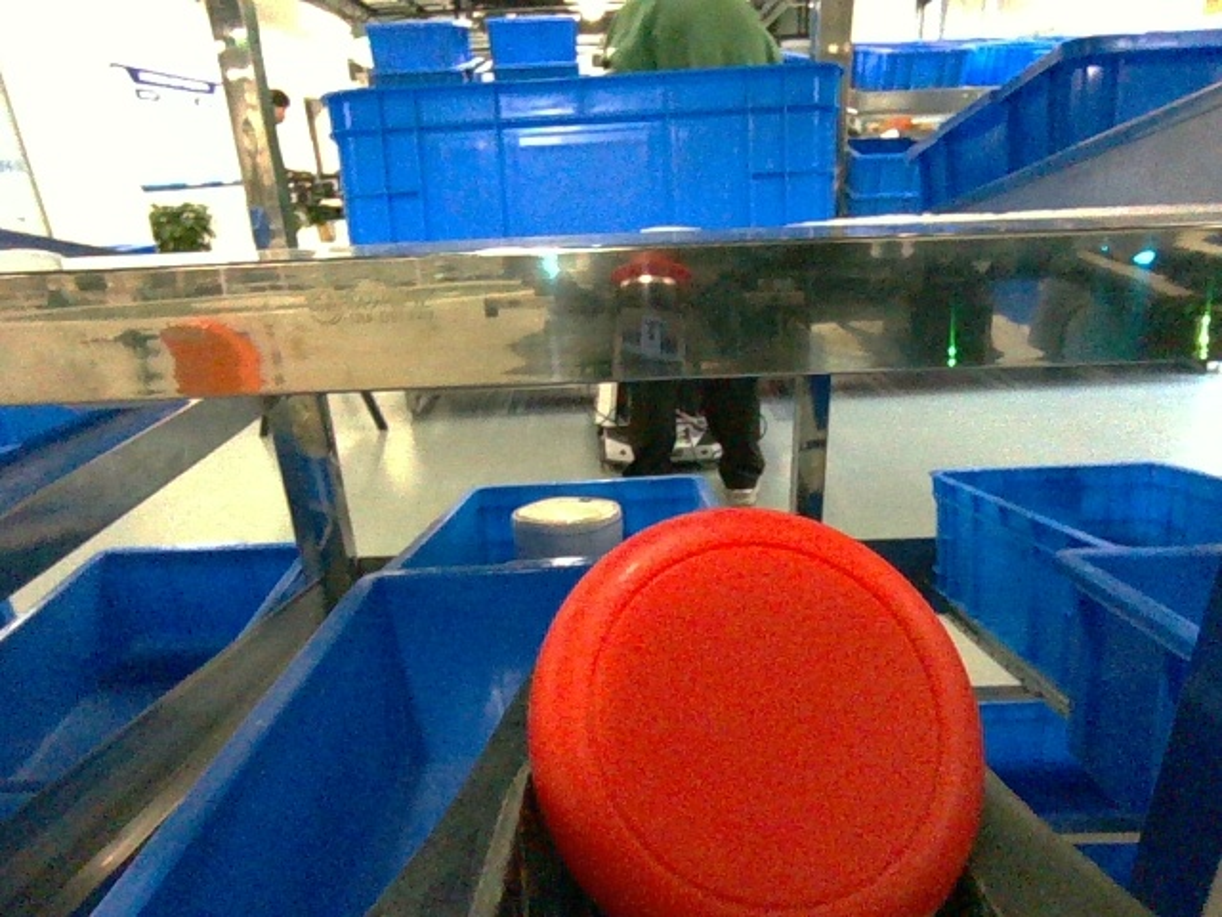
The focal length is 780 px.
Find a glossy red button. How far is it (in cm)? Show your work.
Location: (757, 734)
Opposite edges: (527, 712), (978, 712)
Size in pixels = 978 - 527 = 451 px
Real size: about 3.8 cm
Distance = focal length * real size / size in pixels = 780 * 3.8 / 451 = 6.6 cm
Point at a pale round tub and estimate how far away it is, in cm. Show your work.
Location: (569, 522)
Opposite edges: (512, 529), (623, 529)
Size in pixels = 623 - 512 = 111 px
Real size: about 13.9 cm
Distance = focal length * real size / size in pixels = 780 * 13.9 / 111 = 97.7 cm
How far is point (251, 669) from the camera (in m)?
0.83
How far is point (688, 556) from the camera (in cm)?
6.7
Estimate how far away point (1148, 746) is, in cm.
53.4
